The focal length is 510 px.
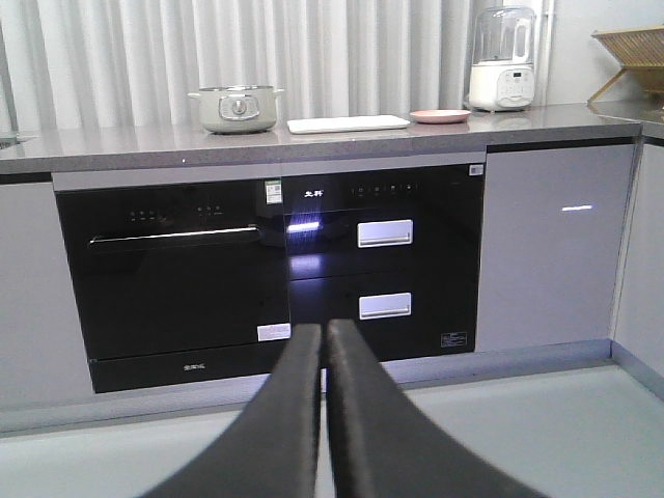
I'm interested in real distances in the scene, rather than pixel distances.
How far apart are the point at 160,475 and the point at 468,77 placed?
68.09 inches

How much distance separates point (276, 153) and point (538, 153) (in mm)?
744

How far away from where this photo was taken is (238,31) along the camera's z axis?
1832 millimetres

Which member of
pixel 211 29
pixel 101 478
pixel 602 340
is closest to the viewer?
pixel 101 478

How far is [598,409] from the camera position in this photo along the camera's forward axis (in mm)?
1523

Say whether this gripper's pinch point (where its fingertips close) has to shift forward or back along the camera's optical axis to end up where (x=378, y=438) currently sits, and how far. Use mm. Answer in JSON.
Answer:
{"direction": "back", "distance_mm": 49}

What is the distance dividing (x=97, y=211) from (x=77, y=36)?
83.0 centimetres

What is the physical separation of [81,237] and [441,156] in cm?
99.6

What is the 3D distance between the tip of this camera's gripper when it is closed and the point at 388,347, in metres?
1.543

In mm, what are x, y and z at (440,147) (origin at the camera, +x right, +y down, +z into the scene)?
(331, -219, 1422)

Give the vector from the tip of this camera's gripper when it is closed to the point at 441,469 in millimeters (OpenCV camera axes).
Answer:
(14, 0, -58)

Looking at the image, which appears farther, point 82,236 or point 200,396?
point 200,396

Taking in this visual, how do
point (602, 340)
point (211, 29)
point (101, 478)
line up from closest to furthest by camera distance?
point (101, 478), point (602, 340), point (211, 29)

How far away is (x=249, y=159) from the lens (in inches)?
53.51

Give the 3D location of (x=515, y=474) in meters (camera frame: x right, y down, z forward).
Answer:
(0.491, 0.629, 1.306)

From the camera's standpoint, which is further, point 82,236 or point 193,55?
point 193,55

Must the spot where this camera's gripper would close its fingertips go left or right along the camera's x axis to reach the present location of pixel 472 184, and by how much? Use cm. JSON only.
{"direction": "right", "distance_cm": 43.5}

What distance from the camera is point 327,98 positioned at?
6.508 ft

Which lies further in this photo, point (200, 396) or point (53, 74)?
point (53, 74)

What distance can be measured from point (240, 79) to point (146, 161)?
697mm

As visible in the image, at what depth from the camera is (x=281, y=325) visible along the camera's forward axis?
5.008ft

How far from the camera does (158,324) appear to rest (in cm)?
146.0

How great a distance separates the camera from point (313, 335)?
0.111m

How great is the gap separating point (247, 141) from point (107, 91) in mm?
775

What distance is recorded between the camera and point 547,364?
67.66 inches

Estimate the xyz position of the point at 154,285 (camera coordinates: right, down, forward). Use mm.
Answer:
(-463, 164, 1421)

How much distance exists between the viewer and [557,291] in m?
1.620
